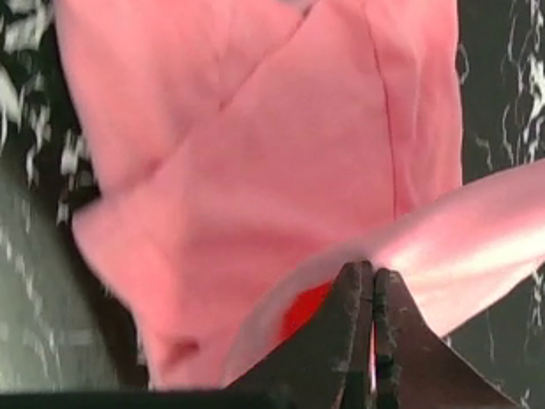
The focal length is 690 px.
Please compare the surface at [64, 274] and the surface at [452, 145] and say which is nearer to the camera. the surface at [64, 274]
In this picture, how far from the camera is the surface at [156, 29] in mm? 275 mm
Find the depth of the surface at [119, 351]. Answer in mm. 292 mm
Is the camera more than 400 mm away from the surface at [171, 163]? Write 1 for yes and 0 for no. 0
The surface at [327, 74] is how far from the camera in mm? 329 mm
